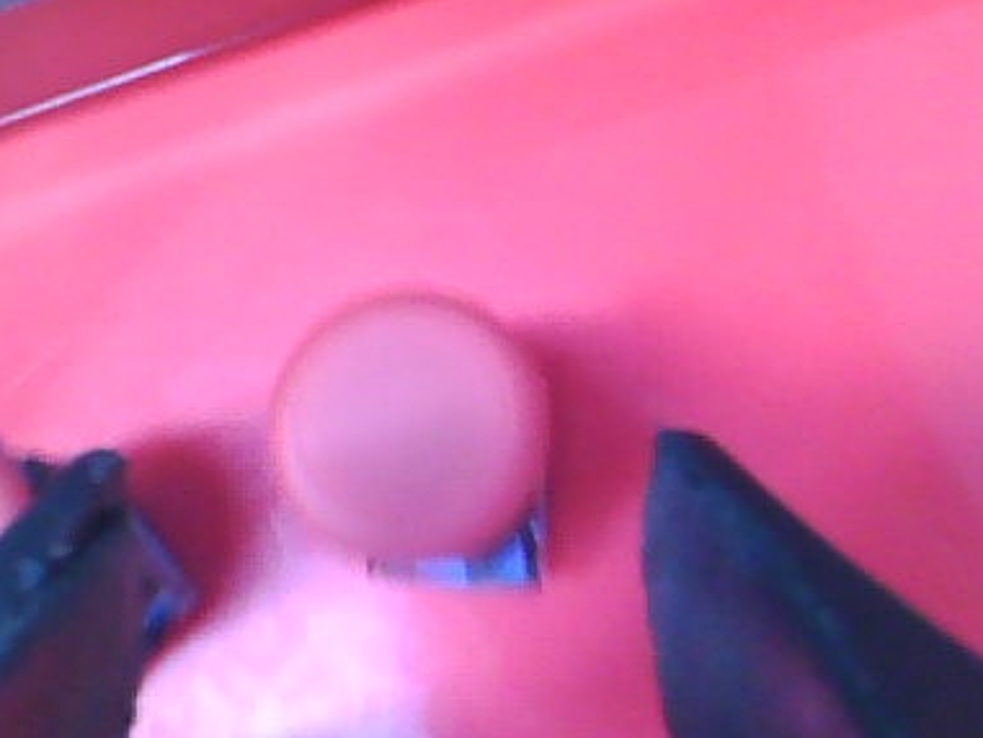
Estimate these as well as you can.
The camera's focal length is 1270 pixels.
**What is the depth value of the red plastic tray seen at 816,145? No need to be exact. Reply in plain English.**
The distance between the lens and the red plastic tray seen at 816,145 is 25 centimetres.

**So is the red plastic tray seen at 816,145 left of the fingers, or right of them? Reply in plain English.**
The red plastic tray seen at 816,145 is positioned to the gripper's right.

